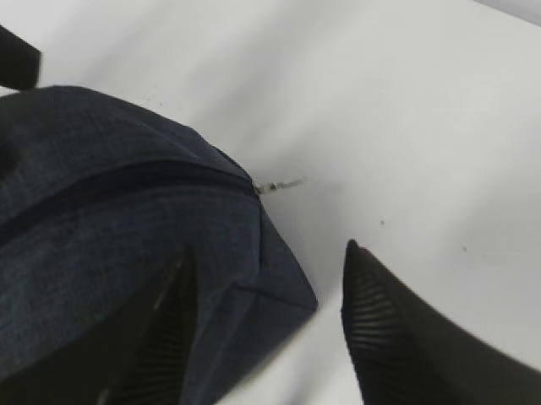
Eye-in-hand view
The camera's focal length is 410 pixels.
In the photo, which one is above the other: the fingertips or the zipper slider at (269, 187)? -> The zipper slider at (269, 187)
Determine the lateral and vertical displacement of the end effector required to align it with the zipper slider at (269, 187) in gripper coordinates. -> 0.4 cm to the right, 6.1 cm down
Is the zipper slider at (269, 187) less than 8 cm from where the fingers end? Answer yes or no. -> No
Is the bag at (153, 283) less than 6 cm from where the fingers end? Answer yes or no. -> Yes
